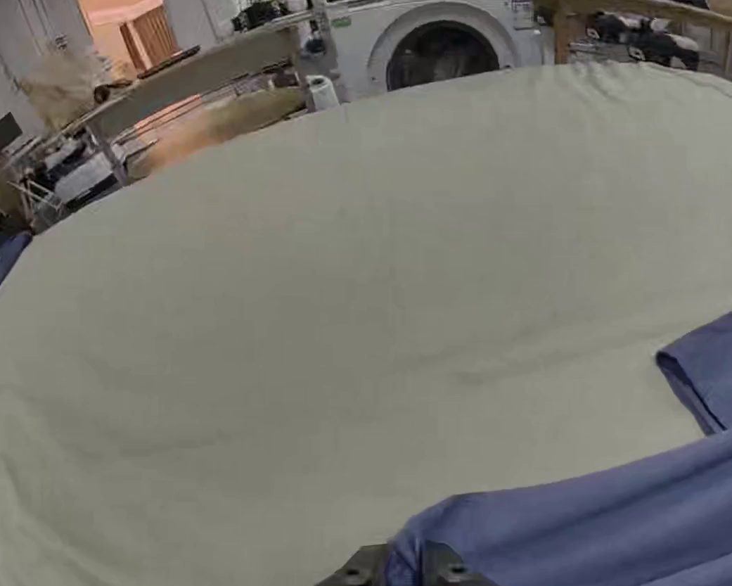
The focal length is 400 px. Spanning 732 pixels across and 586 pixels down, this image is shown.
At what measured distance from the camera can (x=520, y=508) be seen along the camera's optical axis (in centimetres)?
11.4

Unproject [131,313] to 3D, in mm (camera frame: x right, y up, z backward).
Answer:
(-219, -10, -337)

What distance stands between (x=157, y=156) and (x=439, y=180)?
1419 mm

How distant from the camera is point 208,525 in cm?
17.3

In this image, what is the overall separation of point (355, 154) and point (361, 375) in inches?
13.08

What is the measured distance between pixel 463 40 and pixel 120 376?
120.0 centimetres

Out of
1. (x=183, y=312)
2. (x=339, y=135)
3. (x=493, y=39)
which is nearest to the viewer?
(x=183, y=312)

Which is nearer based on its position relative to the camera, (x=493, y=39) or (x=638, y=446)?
(x=638, y=446)

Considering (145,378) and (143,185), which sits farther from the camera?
(143,185)

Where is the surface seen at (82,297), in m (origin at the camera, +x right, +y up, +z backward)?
(-0.328, 0.010, -0.395)

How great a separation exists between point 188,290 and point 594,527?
1.122 feet

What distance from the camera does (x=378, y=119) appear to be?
22.41 inches

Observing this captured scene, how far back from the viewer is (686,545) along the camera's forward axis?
0.095 meters

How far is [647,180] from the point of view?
325 millimetres

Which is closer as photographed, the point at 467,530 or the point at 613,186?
the point at 467,530

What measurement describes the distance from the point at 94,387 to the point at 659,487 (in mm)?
373

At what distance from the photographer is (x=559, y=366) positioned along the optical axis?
0.200 m

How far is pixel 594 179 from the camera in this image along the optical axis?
0.337 m

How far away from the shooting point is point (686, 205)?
28.8cm

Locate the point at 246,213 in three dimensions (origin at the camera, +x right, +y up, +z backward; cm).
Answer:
(-12.8, 8.9, -42.1)

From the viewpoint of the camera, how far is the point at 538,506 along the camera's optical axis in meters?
0.113

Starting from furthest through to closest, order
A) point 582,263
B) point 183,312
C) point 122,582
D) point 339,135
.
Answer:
point 339,135, point 183,312, point 582,263, point 122,582

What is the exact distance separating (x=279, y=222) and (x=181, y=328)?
0.468 ft
